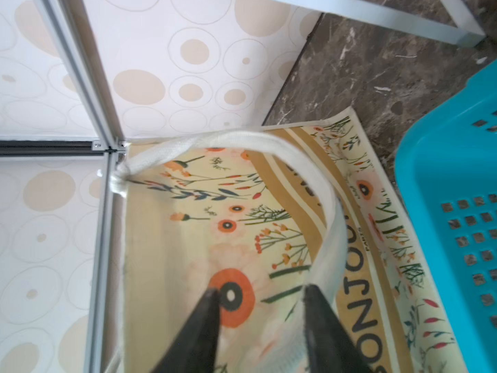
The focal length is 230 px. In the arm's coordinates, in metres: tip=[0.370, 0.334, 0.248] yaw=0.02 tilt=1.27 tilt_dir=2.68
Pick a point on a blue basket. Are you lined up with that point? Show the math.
Blue basket: pixel (495, 157)
Going straight down, the gripper lands at: (493, 245)
Offset right in the picture: about -0.011 m
Offset up in the picture: about 0.055 m
Picture right, in the arm's axes = (cos(yaw), sin(yaw)) = (cos(0.02), sin(0.02)) = (1.000, 0.020)
Picture up, in the arm's axes = (-sin(yaw), cos(yaw)) = (-0.020, 1.000)
Move = offset right * picture right + offset up * picture up = -0.011 * (1.000, 0.020) + 0.055 * (-0.020, 1.000) = (-0.012, 0.055) m
New position = tip + move = (0.370, 0.334) + (-0.012, 0.055) = (0.358, 0.389) m
Distance to move = sqrt((-0.012)^2 + 0.055^2) = 0.056 m
Lined up (within 0.02 m)? 0.056 >= 0.02, so no
